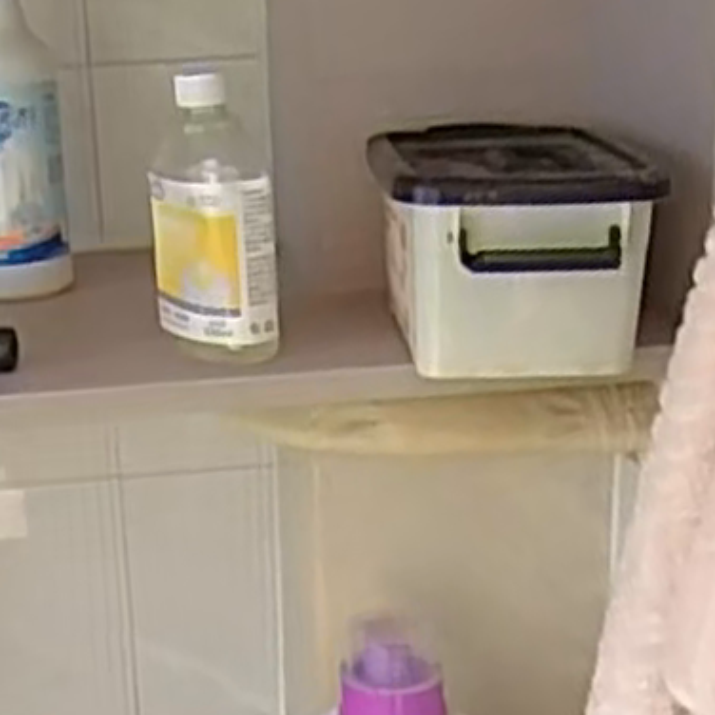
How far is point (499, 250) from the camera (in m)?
0.637
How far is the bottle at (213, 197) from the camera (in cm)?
68.5
